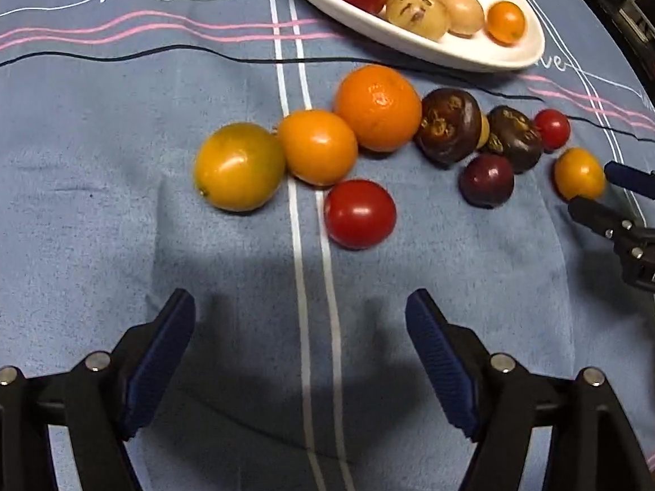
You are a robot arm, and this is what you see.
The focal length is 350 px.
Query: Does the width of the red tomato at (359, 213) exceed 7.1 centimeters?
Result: no
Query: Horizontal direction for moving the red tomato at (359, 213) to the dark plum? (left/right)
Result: right
